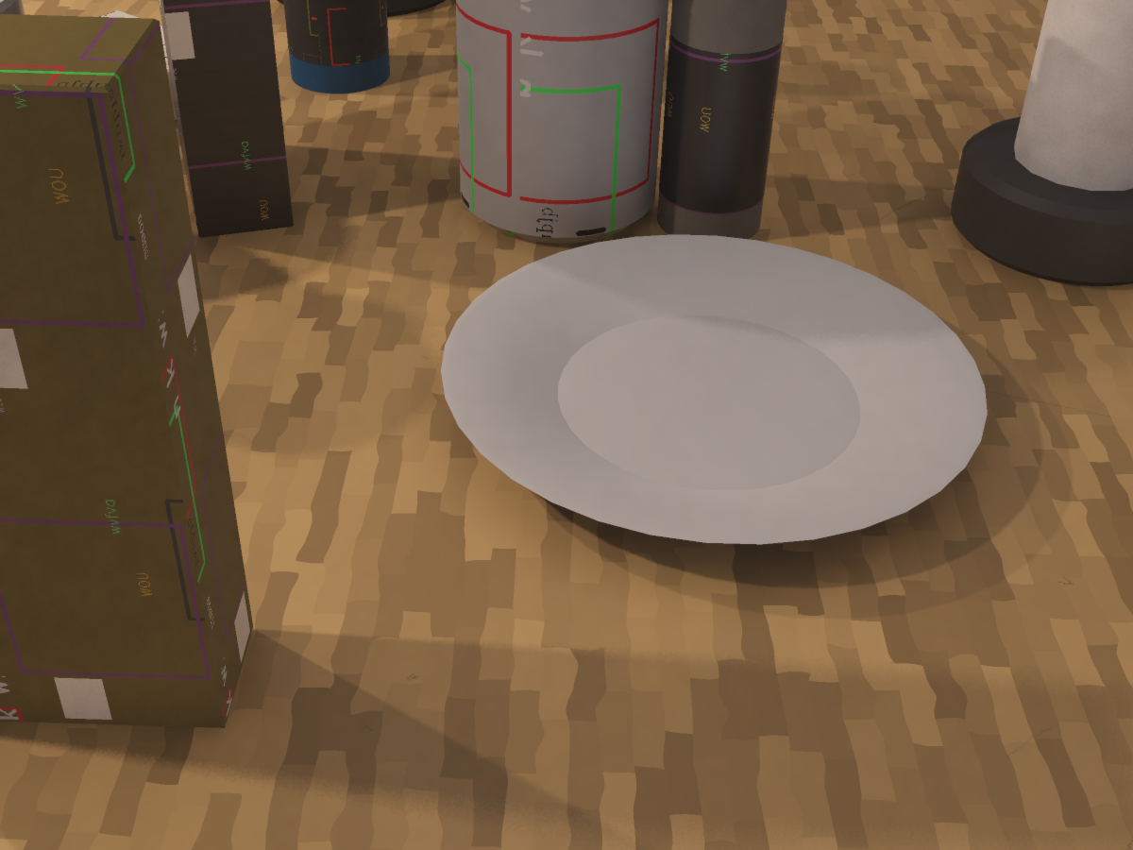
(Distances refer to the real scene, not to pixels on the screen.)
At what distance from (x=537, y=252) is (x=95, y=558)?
289mm

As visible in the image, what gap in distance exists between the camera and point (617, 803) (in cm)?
35.6

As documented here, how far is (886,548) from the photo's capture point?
438mm

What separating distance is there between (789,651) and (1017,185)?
263 mm

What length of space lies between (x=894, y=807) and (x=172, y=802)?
0.608 feet

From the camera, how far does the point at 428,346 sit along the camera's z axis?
1.722 ft

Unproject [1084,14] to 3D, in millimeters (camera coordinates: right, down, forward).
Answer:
(200, -158, 533)

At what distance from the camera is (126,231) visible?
28.2 centimetres

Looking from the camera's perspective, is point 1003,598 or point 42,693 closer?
point 42,693

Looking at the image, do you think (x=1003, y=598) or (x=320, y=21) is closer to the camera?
(x=1003, y=598)

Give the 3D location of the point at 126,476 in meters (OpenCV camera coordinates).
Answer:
(-0.102, 0.012, 0.320)

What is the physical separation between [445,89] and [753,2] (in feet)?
0.760

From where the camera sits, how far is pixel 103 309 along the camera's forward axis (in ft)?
0.962

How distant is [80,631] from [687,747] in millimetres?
161

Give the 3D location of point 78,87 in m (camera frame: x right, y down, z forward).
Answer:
(-0.093, -0.065, 0.264)

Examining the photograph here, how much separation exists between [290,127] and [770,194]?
0.778 ft

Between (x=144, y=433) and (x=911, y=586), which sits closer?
(x=144, y=433)

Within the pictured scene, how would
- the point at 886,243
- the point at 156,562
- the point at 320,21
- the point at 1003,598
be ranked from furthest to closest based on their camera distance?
the point at 320,21
the point at 886,243
the point at 1003,598
the point at 156,562

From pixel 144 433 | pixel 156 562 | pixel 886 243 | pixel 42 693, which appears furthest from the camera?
pixel 886 243

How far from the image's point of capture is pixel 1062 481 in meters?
0.468

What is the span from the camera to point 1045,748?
374 mm

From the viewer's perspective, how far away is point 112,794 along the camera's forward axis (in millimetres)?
354

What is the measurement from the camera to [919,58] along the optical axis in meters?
0.770
